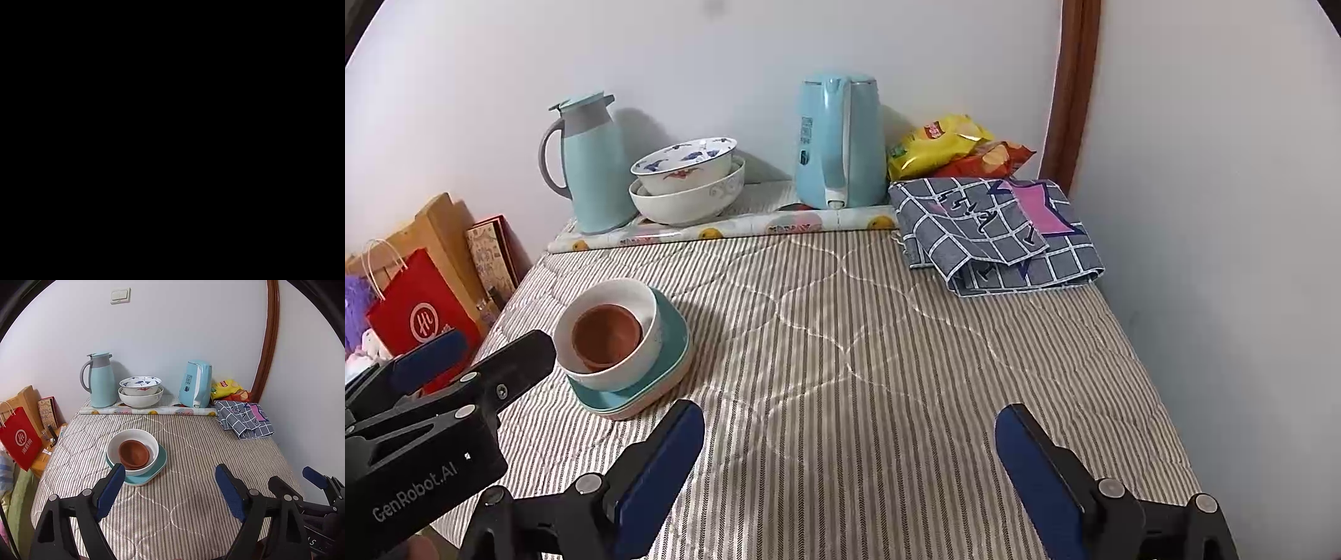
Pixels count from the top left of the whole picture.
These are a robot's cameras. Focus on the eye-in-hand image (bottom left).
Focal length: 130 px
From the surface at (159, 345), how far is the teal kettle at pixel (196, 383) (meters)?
roughly 0.258 m
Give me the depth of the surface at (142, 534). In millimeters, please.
roughly 208 mm
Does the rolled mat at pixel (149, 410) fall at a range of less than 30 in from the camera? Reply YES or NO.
YES
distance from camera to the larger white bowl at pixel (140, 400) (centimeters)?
roughly 47.9 cm
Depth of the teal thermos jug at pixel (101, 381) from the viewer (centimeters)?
roughly 46.5 cm
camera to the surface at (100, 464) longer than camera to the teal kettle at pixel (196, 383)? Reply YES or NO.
NO
